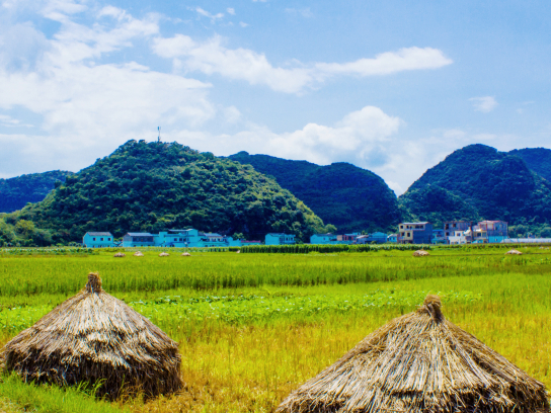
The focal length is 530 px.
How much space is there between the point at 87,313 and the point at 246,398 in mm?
3235

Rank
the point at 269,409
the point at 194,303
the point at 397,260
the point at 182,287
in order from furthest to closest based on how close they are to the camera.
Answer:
the point at 397,260 > the point at 182,287 > the point at 194,303 > the point at 269,409

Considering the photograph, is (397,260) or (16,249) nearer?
(397,260)

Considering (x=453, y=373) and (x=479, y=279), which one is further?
(x=479, y=279)

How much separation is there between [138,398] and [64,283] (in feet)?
58.8

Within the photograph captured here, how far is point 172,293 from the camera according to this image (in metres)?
24.3

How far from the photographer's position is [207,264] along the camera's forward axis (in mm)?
36446

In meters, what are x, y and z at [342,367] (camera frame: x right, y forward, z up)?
(0.75, 5.91, -1.80)

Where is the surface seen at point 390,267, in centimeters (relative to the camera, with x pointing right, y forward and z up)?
(801, 3694, -430)

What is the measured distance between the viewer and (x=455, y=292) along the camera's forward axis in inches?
877

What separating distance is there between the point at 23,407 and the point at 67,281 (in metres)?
18.3

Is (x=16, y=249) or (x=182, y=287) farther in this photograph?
(x=16, y=249)

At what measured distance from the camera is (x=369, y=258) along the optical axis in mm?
50386

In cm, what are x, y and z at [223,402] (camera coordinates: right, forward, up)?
(-78, 799, -294)

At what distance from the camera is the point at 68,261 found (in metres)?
45.2

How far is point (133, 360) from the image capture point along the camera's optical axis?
8.72 meters

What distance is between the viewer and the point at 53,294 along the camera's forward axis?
22.9 m

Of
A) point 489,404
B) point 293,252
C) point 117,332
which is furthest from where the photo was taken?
point 293,252

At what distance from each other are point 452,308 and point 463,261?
2896 cm

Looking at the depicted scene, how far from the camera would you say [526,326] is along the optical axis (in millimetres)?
13979

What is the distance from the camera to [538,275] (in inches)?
1165

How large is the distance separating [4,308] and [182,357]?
10.8 meters

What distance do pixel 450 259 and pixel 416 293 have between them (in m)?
28.1
